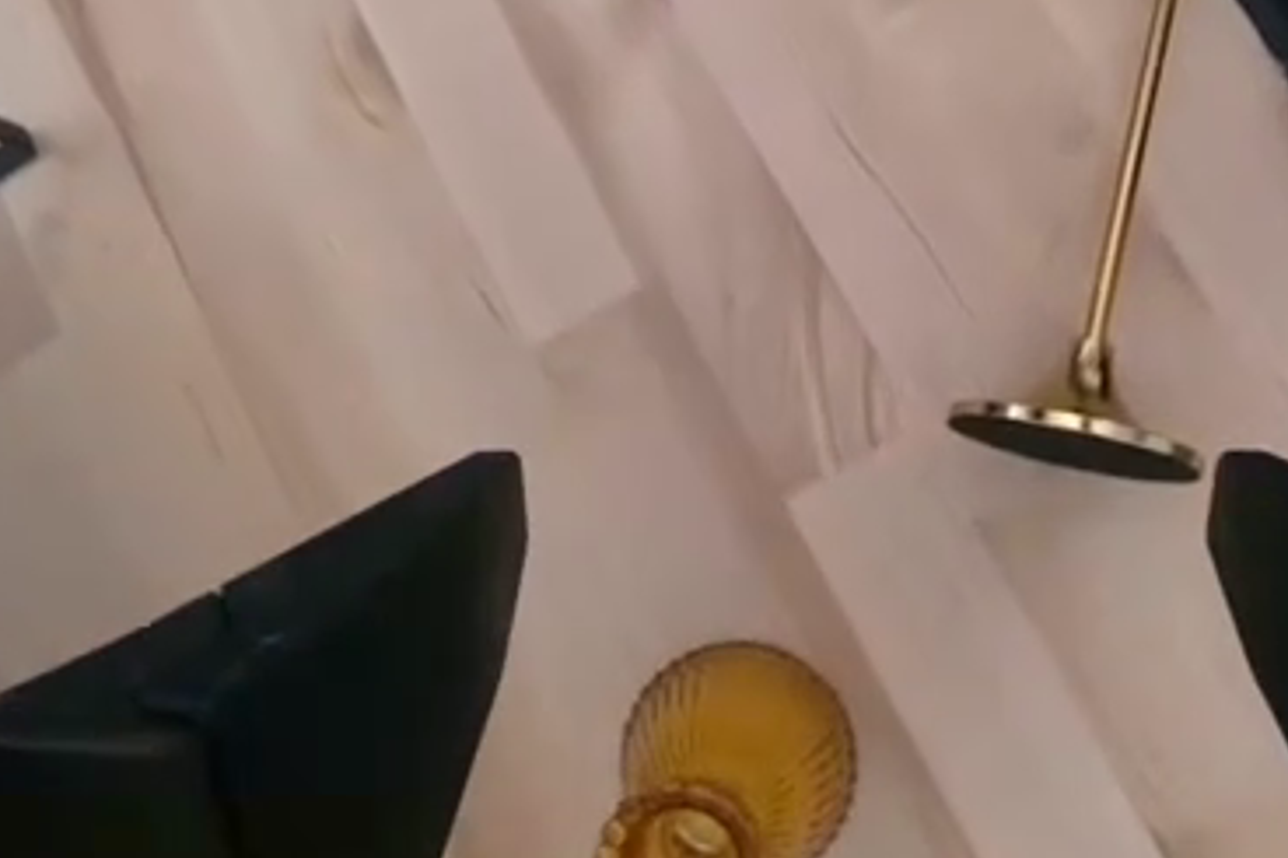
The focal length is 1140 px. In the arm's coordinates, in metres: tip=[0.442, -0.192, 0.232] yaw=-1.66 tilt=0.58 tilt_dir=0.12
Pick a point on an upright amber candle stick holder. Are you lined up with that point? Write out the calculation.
Upright amber candle stick holder: at (726, 796)
Where the gripper would land: (921, 545)
Error right in the image: about -0.043 m
Error up in the image: about -0.056 m
Image right, in the arm's axes = (cos(yaw), sin(yaw)) = (cos(-1.66), sin(-1.66)) = (-0.089, -0.996)
Image up, in the arm's axes = (-sin(yaw), cos(yaw)) = (0.996, -0.089)
Move = error right * image right + error up * image up = -0.043 * (-0.089, -0.996) + (-0.056) * (0.996, -0.089) = (-0.052, 0.048) m
New position = tip + move = (0.442, -0.192) + (-0.052, 0.048) = (0.390, -0.144) m
Distance to move = sqrt((-0.052)^2 + 0.048^2) = 0.071 m
Lined up (within 0.02 m)? 0.071 >= 0.02, so no
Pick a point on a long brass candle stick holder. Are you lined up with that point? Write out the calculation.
Long brass candle stick holder: at (1118, 201)
Where the gripper would land: (921, 545)
Error right in the image: about 0.061 m
Error up in the image: about 0.099 m
Image right, in the arm's axes = (cos(yaw), sin(yaw)) = (cos(-1.66), sin(-1.66)) = (-0.089, -0.996)
Image up, in the arm's axes = (-sin(yaw), cos(yaw)) = (0.996, -0.089)
Move = error right * image right + error up * image up = 0.061 * (-0.089, -0.996) + 0.099 * (0.996, -0.089) = (0.093, -0.070) m
New position = tip + move = (0.442, -0.192) + (0.093, -0.070) = (0.535, -0.262) m
Distance to move = sqrt(0.093^2 + (-0.070)^2) = 0.116 m
Lined up (within 0.02 m)? 0.116 >= 0.02, so no
